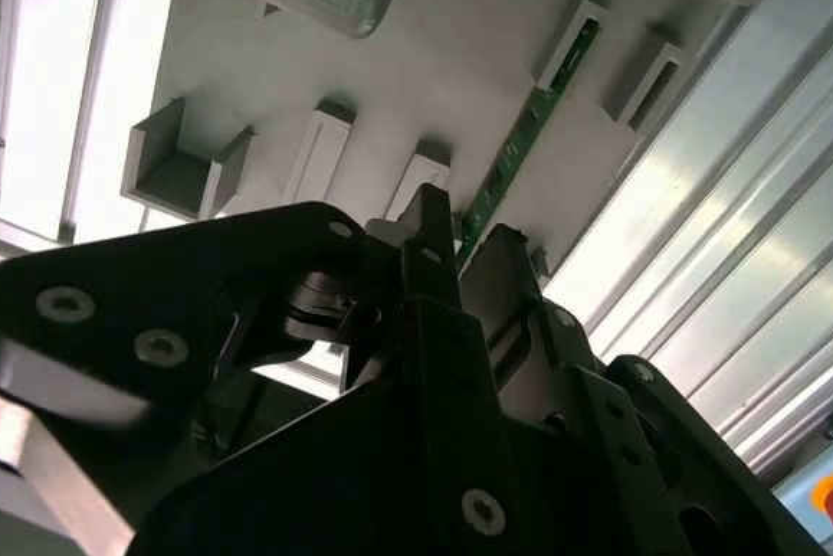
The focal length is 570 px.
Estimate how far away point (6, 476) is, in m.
0.075
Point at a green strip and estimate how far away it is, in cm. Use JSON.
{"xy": [540, 104], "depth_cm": 23.7}
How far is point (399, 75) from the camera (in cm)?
24.4
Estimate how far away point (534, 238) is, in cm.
28.3
